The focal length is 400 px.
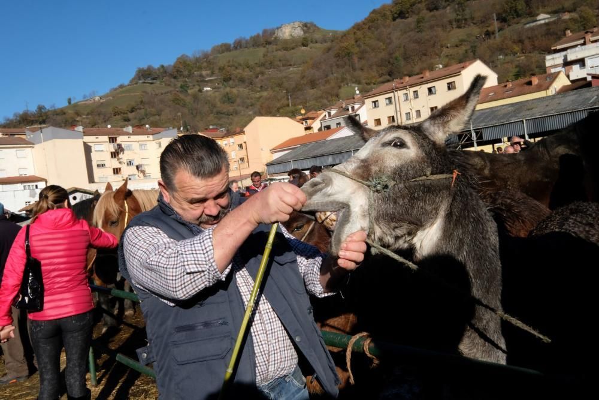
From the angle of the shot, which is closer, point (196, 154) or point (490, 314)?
point (196, 154)

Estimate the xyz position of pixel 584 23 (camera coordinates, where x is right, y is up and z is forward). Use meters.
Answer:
(56.51, 34.99, 79.12)

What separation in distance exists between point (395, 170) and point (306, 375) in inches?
57.8

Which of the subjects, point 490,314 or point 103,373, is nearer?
point 490,314

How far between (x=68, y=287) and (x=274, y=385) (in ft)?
8.70

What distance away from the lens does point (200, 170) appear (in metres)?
2.03

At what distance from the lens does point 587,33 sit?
63.1m

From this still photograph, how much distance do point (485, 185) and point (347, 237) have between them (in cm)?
291

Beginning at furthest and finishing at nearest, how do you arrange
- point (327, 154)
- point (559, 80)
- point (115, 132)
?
point (115, 132) → point (559, 80) → point (327, 154)

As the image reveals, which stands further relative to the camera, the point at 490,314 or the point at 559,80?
the point at 559,80

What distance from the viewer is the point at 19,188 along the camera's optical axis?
54906mm

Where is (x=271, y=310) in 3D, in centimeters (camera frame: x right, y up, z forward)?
(-15, -58, 211)

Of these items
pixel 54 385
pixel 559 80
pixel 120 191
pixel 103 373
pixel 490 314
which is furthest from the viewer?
pixel 559 80

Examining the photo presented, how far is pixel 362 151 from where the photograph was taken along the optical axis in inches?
102

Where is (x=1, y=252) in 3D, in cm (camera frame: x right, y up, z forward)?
(-411, -73, 551)

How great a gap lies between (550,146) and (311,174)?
4.84 m

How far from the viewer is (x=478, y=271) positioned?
2.50 meters

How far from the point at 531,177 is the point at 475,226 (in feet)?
20.6

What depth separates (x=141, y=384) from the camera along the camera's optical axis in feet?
17.7

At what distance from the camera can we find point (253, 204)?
1695mm

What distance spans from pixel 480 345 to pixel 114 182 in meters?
75.9

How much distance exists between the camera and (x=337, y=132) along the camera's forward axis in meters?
53.9

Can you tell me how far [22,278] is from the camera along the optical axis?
3523 mm
